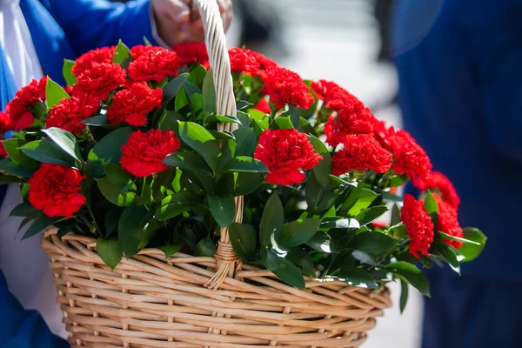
What distance is there between the green leaf seen at (47, 153) and the red carnation seen at (286, 156)?
(a) 0.111 m (b) 0.252 m (c) 0.167 m (d) 0.074 m
b
Looking at the red carnation seen at (286, 156), how wide is it?
(a) 0.122 m (b) 0.060 m
b
